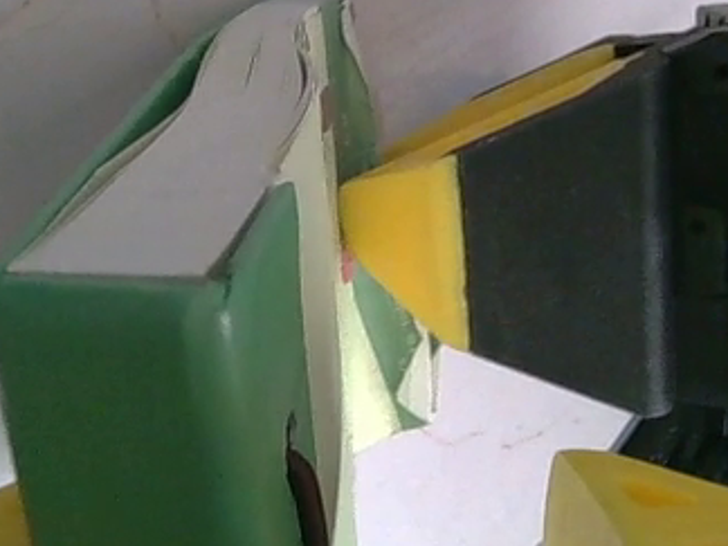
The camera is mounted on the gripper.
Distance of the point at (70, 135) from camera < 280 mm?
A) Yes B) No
A)
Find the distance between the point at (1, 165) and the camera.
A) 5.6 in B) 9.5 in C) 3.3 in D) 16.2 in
A)
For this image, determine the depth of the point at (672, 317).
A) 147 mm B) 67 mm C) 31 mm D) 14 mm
A)
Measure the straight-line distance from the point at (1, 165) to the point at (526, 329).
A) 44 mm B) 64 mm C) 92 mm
C)
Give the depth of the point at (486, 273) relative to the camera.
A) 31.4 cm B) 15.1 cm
B)
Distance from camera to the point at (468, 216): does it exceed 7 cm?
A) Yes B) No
A)
